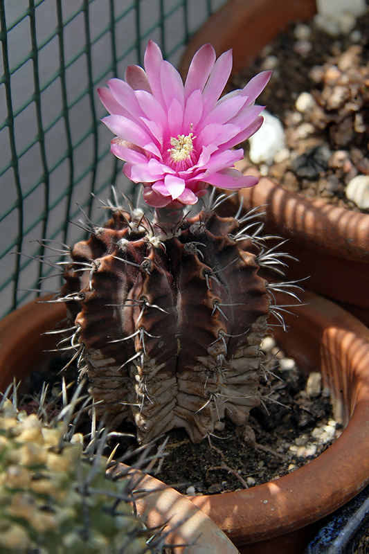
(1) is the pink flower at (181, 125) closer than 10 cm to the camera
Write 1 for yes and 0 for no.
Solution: 0
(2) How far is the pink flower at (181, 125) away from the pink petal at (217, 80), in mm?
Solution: Around 15 mm, point to point.
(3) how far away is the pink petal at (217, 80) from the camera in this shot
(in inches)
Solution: The depth is 9.1 in.
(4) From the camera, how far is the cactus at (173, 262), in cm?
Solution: Close to 23.6 cm.
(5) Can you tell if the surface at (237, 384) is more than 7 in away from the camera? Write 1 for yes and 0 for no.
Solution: 1
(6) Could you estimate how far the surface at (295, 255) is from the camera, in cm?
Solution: 30.8 cm or so.
